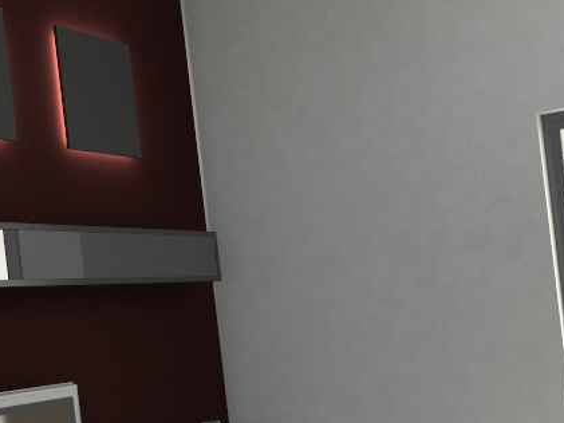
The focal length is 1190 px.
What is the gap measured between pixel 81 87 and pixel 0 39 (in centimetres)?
65

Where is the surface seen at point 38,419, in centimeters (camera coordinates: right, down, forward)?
(-118, 101, 573)

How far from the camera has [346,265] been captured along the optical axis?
24.0ft

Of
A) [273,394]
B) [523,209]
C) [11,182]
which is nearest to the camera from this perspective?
[11,182]

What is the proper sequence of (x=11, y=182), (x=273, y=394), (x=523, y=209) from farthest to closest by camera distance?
1. (x=273, y=394)
2. (x=523, y=209)
3. (x=11, y=182)

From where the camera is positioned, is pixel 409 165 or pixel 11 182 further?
pixel 409 165

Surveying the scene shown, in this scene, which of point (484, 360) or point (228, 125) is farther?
point (228, 125)

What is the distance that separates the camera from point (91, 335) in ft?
21.4

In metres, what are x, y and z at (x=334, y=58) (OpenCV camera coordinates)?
(0.32, -0.94, 7.40)

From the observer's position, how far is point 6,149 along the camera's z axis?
616cm

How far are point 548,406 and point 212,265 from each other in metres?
2.16

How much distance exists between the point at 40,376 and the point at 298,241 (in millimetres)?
2025

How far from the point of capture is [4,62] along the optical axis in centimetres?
618

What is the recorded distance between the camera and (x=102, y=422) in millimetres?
6485

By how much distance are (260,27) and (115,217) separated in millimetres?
1629

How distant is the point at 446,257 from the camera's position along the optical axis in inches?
276

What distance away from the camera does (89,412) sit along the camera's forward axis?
21.0ft

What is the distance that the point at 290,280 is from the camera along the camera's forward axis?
7.49 metres

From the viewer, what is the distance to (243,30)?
7.71m

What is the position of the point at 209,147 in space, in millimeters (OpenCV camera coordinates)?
(-466, -406, 7792)

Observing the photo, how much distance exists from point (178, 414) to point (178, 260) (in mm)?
991

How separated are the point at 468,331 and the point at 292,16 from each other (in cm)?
226
